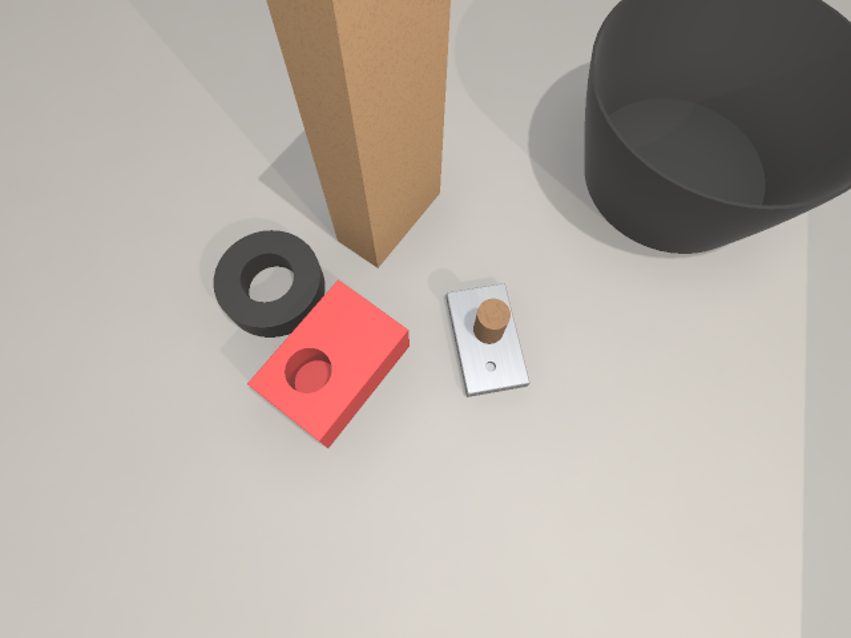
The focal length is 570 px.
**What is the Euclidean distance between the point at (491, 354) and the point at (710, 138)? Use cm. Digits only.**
22.1

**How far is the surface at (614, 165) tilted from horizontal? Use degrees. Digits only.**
79

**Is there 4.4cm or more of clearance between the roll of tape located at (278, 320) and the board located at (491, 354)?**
Yes.

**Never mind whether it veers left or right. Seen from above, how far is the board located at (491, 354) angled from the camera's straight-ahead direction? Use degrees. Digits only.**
11

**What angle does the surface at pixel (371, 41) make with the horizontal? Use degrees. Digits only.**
90

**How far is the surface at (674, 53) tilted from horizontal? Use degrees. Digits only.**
76

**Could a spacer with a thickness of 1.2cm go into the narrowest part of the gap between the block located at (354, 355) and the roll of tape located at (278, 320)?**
No.

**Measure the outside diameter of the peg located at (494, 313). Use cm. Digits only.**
1.8

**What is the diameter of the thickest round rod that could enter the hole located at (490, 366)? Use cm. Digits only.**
0.6

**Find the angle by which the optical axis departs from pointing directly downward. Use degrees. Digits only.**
20

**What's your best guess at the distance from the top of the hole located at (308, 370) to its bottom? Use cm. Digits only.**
2.6

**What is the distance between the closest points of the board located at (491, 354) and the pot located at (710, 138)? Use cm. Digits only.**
8.1

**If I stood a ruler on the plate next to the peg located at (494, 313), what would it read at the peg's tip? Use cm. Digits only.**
2.7

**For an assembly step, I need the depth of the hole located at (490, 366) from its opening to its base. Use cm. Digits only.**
0.4

